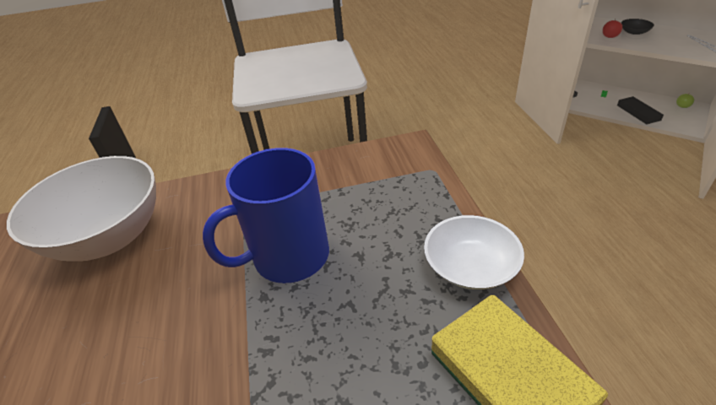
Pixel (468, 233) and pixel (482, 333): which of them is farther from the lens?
pixel (468, 233)

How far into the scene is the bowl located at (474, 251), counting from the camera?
44.3 centimeters, roughly.

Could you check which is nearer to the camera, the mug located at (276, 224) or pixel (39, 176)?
It looks like the mug located at (276, 224) is nearer.

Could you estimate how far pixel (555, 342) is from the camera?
It's about 37.1 centimeters away.

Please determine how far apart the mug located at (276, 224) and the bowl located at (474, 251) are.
I get 19.8 centimeters.

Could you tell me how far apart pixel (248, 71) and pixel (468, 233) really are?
approx 132.1 centimeters

